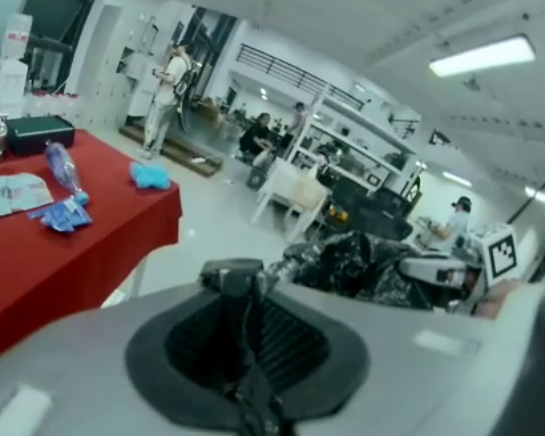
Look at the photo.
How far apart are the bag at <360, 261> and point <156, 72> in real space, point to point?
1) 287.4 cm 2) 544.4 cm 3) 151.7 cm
1)
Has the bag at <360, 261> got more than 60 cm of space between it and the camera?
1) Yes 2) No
2)
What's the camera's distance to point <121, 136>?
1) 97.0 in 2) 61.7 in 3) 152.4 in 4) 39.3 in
1)
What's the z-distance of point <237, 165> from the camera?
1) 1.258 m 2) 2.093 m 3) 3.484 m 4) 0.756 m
3)
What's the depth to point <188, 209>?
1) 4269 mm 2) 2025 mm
2)
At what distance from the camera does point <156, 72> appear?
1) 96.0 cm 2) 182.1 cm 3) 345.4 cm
2)
